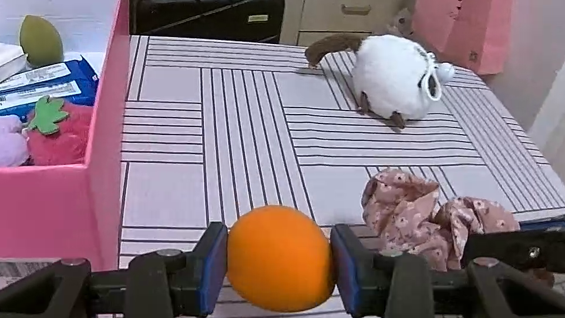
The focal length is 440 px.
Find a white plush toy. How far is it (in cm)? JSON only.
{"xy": [394, 86], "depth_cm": 36.8}
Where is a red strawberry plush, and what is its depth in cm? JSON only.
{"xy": [62, 136], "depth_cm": 25.7}
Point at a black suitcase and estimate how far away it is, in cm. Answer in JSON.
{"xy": [206, 10], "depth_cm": 92.7}
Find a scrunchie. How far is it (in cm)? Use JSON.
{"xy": [423, 216], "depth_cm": 21.1}
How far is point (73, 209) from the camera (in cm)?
15.3
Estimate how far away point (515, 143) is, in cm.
41.0
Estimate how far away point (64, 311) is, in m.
0.07
